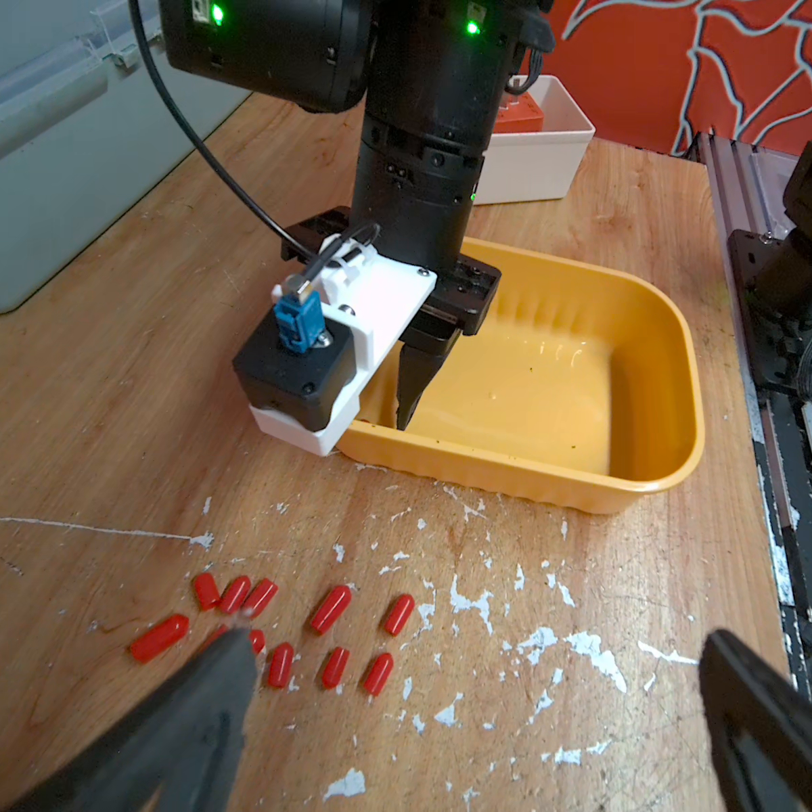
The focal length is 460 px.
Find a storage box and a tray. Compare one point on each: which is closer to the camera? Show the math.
Storage box: pixel (532, 162), depth ~ 44.6 cm
Tray: pixel (559, 410), depth ~ 33.9 cm
Comparison: 33.9 < 44.6
Closer: tray
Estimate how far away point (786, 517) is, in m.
0.32
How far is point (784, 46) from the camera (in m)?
0.55
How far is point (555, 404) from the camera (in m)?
0.34
